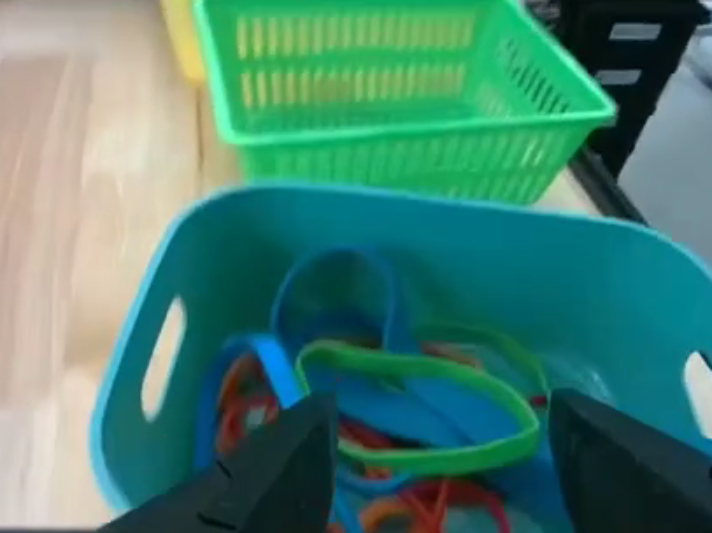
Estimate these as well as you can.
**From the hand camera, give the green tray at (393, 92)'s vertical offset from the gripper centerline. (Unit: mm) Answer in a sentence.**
The up/down offset of the green tray at (393, 92) from the tool axis, in the gripper's own frame, is 62 millimeters up.

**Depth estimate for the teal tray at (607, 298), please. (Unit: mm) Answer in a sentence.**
Seen from the camera, the teal tray at (607, 298) lies at a depth of 183 millimeters.

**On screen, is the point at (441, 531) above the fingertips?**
No.

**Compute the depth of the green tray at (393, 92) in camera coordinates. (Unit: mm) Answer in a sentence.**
The z-distance from the camera to the green tray at (393, 92) is 296 millimeters.

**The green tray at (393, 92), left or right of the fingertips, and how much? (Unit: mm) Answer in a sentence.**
The left/right displacement of the green tray at (393, 92) relative to the tool tip is 12 millimeters to the left.

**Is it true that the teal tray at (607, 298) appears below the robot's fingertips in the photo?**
No.

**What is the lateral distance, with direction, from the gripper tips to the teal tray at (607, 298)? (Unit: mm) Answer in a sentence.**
Relative to the jaws, the side-to-side position of the teal tray at (607, 298) is 58 millimeters to the right.

